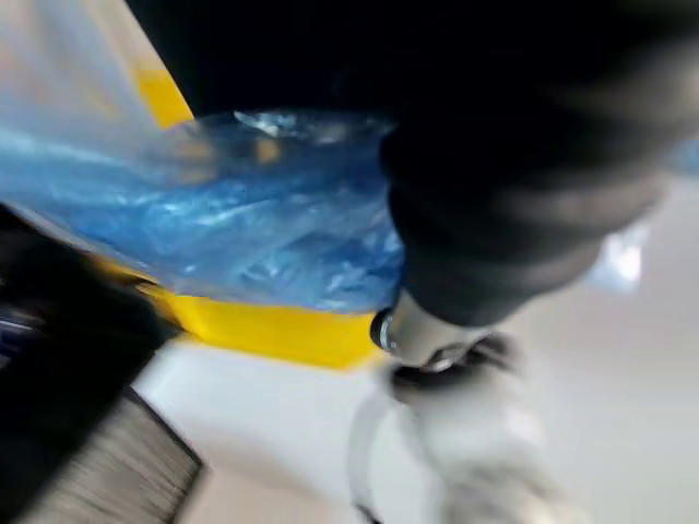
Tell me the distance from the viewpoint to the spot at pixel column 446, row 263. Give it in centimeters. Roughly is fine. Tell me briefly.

Approximately 7 centimeters.

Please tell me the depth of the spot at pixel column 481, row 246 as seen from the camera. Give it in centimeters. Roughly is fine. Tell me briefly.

6 centimeters.

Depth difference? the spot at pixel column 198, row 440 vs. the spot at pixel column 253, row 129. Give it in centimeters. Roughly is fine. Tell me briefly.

91 centimeters behind.

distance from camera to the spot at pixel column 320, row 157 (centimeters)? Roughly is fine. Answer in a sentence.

It's about 9 centimeters away.

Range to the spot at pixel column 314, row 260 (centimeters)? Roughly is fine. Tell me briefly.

Close to 11 centimeters.

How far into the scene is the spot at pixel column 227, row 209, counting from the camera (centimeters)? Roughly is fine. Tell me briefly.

11 centimeters.

